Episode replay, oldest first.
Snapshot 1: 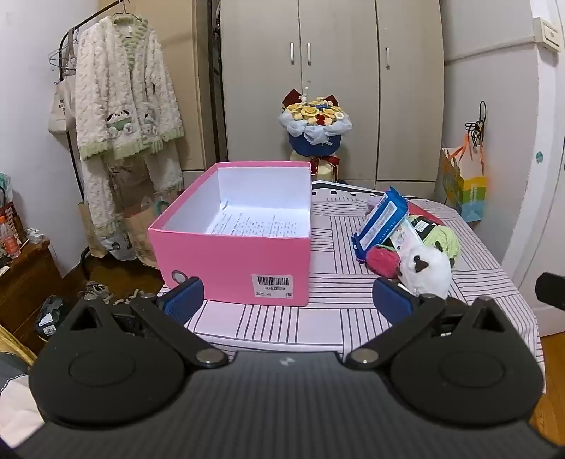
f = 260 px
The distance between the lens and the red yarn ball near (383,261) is 37 cm.
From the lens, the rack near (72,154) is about 114 cm away.
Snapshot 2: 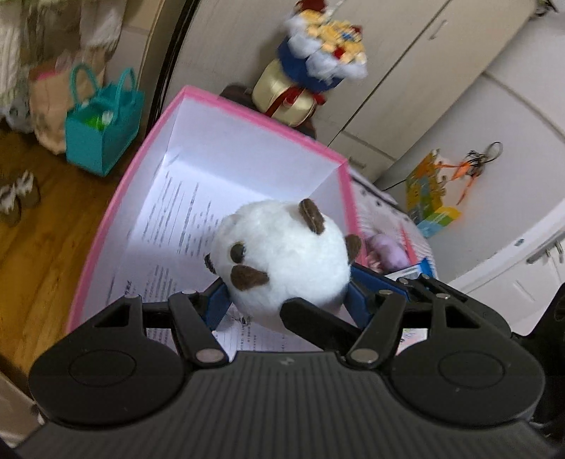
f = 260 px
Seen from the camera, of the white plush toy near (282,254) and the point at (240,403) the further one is the white plush toy near (282,254).
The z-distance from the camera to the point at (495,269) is 66 cm.
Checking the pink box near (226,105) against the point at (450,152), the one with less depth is the pink box near (226,105).
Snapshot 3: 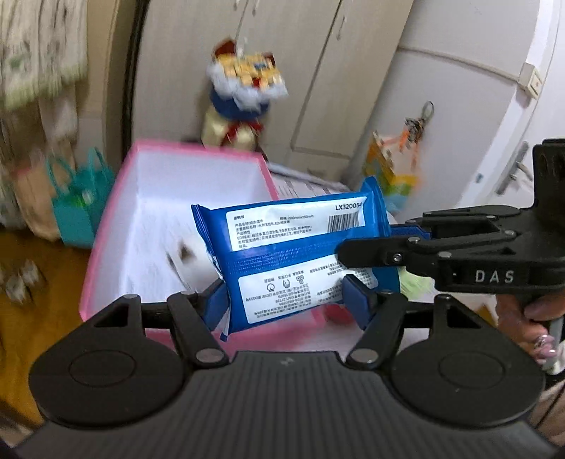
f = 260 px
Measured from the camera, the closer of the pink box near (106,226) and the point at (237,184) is the pink box near (106,226).
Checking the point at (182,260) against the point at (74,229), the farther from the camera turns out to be the point at (74,229).
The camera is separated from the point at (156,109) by 87 cm.
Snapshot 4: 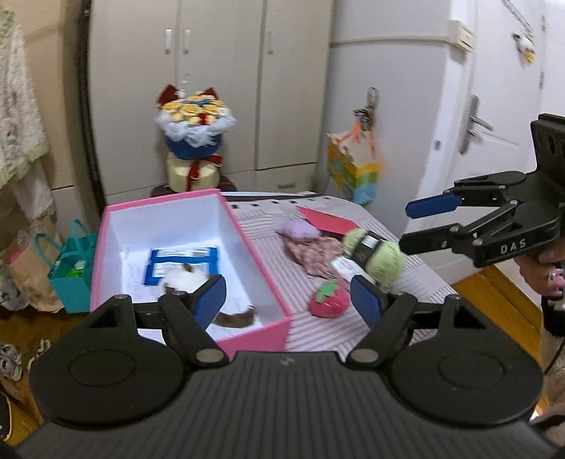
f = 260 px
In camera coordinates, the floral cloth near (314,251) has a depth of 45 cm.
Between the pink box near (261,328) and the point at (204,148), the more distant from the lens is the point at (204,148).
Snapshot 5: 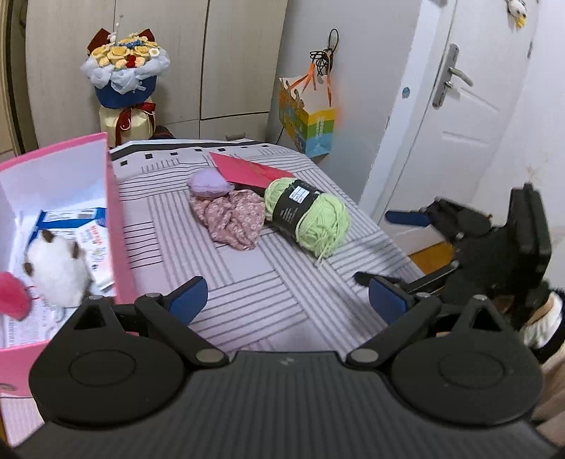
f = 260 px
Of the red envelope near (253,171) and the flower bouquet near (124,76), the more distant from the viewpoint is the flower bouquet.
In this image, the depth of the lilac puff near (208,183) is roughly 33 cm.
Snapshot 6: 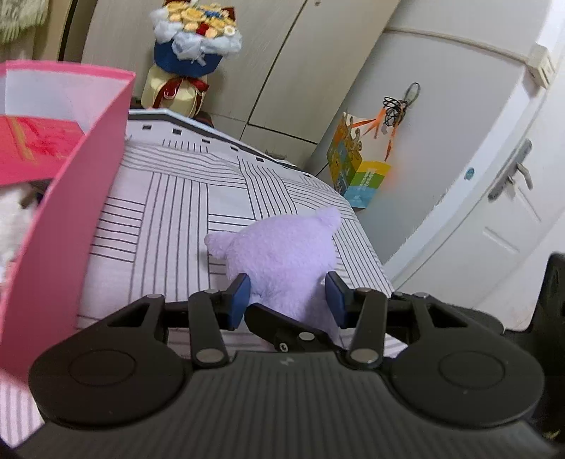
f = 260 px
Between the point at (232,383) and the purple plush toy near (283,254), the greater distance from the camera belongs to the purple plush toy near (283,254).
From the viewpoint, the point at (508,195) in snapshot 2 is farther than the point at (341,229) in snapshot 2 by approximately 34 cm.
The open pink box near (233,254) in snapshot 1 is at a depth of 30 cm.
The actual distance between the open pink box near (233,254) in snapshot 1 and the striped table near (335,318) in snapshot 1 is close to 15 cm.
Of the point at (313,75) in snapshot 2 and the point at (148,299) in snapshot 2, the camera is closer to the point at (148,299) in snapshot 2.
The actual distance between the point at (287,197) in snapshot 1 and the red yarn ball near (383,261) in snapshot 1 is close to 26 cm.
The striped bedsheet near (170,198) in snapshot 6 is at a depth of 28 cm.
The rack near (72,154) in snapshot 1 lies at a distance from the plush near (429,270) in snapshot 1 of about 174 cm.
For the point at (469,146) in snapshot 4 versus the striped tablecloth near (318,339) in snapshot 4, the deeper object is the point at (469,146) in snapshot 4.
